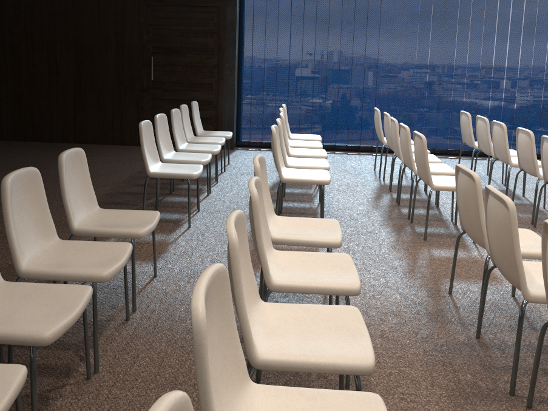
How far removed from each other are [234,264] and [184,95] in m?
7.09

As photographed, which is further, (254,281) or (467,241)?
(467,241)

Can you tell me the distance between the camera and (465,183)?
310cm

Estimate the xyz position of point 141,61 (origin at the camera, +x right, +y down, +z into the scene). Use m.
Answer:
(-2.16, -2.33, 8.37)

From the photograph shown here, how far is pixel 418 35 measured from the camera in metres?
8.26

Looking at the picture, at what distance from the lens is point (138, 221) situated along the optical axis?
11.0 ft

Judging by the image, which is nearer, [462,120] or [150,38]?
[462,120]

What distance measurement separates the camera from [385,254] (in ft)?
14.1

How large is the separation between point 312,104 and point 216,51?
1.79 meters

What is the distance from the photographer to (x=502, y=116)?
8550mm

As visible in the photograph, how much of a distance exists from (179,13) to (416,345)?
6.85 metres

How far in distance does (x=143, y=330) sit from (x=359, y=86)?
21.3ft

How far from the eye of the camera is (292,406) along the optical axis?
1.68 metres

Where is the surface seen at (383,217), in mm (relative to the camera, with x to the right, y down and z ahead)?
(1065, 105, 5267)

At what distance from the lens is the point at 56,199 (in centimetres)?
547

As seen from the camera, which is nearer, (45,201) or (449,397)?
(449,397)

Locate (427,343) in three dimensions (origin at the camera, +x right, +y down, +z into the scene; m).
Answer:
(0.82, 0.73, 3.00)

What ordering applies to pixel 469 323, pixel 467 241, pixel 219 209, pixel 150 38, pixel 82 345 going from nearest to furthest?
pixel 82 345 < pixel 469 323 < pixel 467 241 < pixel 219 209 < pixel 150 38

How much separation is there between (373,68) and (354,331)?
7014 millimetres

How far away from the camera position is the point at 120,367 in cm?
267

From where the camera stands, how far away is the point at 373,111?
8.66m

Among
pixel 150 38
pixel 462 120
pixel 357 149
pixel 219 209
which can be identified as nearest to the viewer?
pixel 219 209

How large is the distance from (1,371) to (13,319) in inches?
15.2
